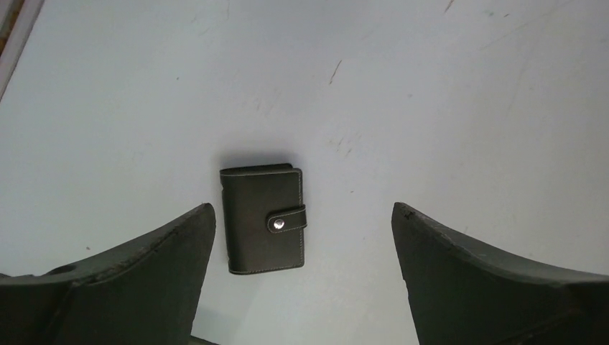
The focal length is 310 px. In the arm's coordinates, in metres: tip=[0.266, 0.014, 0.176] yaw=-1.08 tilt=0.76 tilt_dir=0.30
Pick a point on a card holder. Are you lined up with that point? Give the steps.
Card holder: pixel (265, 212)
Going straight down, the gripper lands at: (276, 170)
Gap right in the picture: about -0.011 m
Gap up in the picture: about -0.040 m
Picture right, in the arm's axes = (cos(yaw), sin(yaw)) = (cos(-1.08), sin(-1.08)) = (0.471, -0.882)
Picture up, in the arm's axes = (-sin(yaw), cos(yaw)) = (0.882, 0.471)
Move = gap right * picture right + gap up * picture up = -0.011 * (0.471, -0.882) + (-0.040) * (0.882, 0.471) = (-0.040, -0.009) m
Goal = tip + move = (0.266, 0.014) + (-0.040, -0.009) = (0.226, 0.005) m
Length of the move = sqrt((-0.040)^2 + (-0.009)^2) = 0.041 m
Lined up (within 0.02 m)? 0.041 >= 0.02, so no
